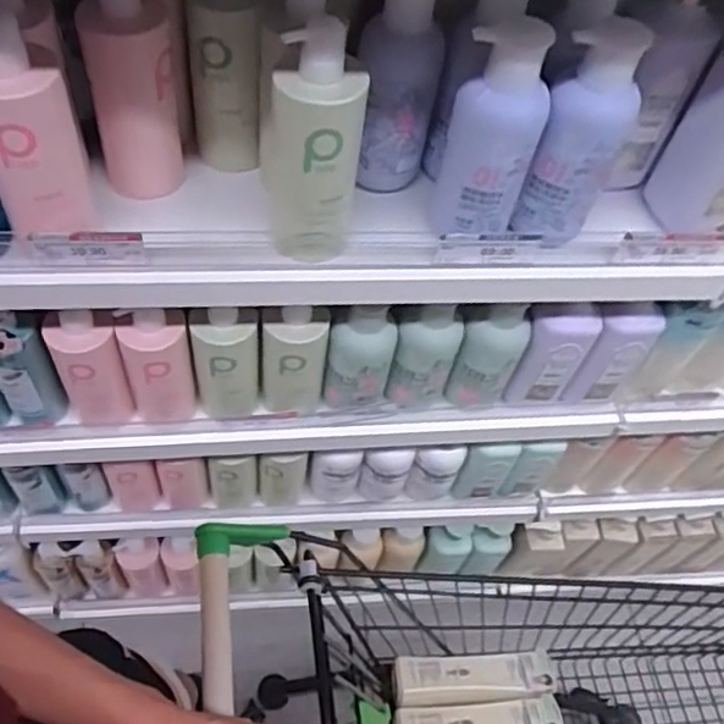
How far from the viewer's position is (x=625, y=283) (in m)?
0.758

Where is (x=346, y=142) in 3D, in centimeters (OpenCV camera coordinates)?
(-1.5, -18.2, 60.2)

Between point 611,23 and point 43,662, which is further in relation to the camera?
point 611,23

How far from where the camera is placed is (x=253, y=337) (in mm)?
804

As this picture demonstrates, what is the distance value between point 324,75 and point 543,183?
24.0 centimetres

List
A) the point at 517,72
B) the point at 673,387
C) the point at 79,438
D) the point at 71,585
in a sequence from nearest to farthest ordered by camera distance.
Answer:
the point at 517,72 < the point at 79,438 < the point at 673,387 < the point at 71,585

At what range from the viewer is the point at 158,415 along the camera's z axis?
0.866 meters

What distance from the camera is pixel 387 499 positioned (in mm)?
1201

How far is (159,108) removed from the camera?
26.01 inches

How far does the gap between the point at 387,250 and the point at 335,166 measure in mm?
121

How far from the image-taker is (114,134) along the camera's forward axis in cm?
68.7

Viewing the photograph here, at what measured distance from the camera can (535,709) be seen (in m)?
0.991

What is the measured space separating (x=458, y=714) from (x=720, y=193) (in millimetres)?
724

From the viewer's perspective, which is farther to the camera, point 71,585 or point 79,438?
point 71,585

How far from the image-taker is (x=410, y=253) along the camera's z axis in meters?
0.716

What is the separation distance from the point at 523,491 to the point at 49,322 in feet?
2.714

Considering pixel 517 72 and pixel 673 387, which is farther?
pixel 673 387

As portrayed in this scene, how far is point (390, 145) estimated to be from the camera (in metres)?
0.712

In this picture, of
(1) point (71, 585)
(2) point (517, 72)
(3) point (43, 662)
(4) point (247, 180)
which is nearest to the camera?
(3) point (43, 662)

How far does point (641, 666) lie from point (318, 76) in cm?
99.2

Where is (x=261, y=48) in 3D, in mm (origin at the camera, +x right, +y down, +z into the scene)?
(-89, -276, 636)

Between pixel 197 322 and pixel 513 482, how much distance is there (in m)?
0.663

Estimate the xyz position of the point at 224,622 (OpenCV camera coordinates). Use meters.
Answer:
(-0.125, 0.234, 0.628)
